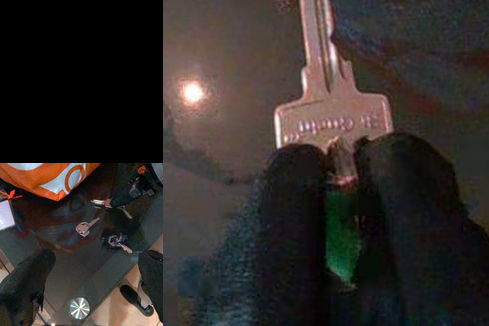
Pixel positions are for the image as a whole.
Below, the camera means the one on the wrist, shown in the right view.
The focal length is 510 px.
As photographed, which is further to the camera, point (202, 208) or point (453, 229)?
point (202, 208)

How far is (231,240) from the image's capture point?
7.1 cm

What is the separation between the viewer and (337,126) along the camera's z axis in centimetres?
10.9

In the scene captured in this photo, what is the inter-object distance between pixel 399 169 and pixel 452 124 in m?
0.045

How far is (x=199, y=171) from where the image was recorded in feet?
0.406

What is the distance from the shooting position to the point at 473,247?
0.068 metres

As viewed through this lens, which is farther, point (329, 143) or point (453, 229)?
point (329, 143)

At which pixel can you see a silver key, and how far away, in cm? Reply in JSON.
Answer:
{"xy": [323, 85], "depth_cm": 11.3}

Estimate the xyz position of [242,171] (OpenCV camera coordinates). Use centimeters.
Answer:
(-2.0, 0.2, 12.0)

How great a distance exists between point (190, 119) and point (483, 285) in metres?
0.085

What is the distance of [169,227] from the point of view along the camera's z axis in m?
0.124

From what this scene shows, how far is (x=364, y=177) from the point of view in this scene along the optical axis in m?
0.093

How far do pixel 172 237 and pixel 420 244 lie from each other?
7.6 centimetres

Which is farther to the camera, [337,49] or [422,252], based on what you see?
[337,49]

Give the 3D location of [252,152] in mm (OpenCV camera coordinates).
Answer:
(-17, -3, 119)

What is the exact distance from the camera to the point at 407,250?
0.222ft

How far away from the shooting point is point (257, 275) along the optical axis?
2.45 inches
